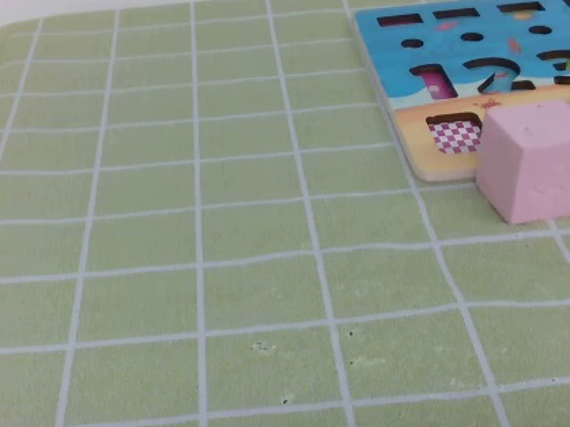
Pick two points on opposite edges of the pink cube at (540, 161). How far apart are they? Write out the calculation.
Actual size ≈ 4.7 cm
Endpoints: (533, 104), (548, 217)
Apparent size = √((548 - 533)² + (217 - 104)²) = 114 px
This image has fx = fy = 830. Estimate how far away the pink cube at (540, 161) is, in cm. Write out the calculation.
Depth = focal length · actual size / apparent size = 830 · 4.7 / 114 = 34.2 cm
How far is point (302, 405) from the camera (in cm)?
27.3
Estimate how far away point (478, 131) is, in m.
0.392
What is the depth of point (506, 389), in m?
0.275
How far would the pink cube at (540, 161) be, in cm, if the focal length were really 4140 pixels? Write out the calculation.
Depth = focal length · actual size / apparent size = 4140 · 4.7 / 114 = 170.7 cm
